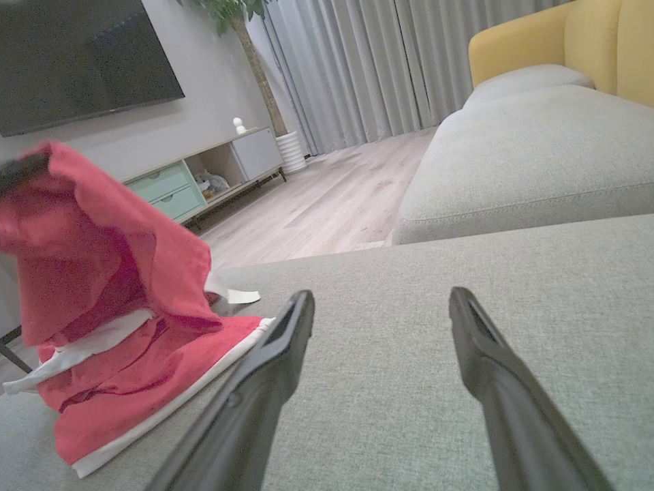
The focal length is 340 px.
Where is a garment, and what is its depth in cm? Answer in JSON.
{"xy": [112, 261], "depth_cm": 28.0}
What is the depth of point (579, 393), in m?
0.166
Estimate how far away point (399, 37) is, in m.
3.061
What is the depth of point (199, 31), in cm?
265.6
